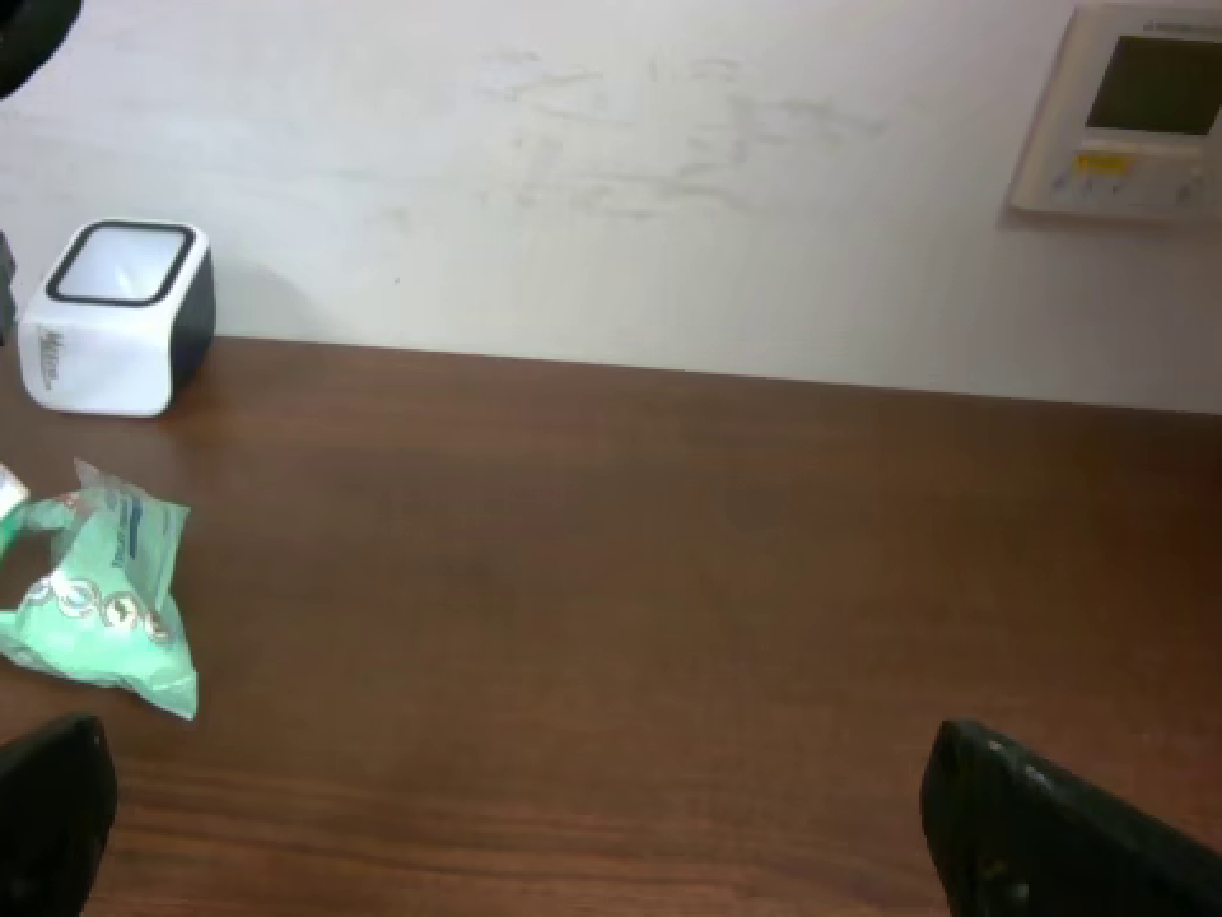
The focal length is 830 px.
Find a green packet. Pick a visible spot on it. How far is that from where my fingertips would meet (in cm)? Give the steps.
Where the fingertips would meet: pixel (512, 758), depth ≈ 9.5 cm
Green packet: pixel (90, 632), depth ≈ 29.7 cm
Forward = object depth - fingertip depth = 29.7 - 9.5 = 20.2 cm
Right of the fingertips ≈ -15.3 cm
Down from the fingertips ≈ 2.9 cm
Straight-line distance = √(forward² + right² + down²) = √(20.2² + (-15.3)² + 2.9²) = 25.5 cm
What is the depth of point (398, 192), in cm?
57.4
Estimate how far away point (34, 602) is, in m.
0.298
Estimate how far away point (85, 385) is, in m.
0.496
